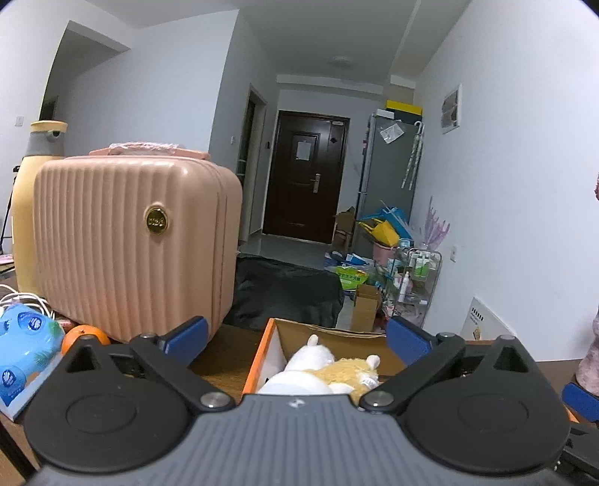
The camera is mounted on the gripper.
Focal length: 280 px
**What's the length of the vector from the surface at [257, 293] to the surface at [321, 61], in meters? Tell me briefly.**
Around 3.51 m.

**what depth is the surface at [260, 40] at
Report lengths in meters. Answer in a sentence.**
The depth is 2.73 m.

**For this image, determine the depth of the surface at [257, 293]. Report lengths in meters. Answer in a sentence.**
The camera is 1.11 m from the surface at [257, 293].

**Quick one: depth of the surface at [476, 193], in meters? Tell me briefly.**
Somewhere near 1.32 m.

